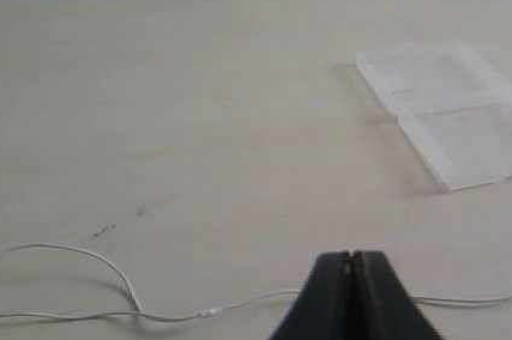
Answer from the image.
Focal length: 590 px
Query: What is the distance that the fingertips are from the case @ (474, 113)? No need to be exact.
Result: 39 cm.
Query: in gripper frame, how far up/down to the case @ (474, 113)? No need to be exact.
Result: Down: 8 cm.
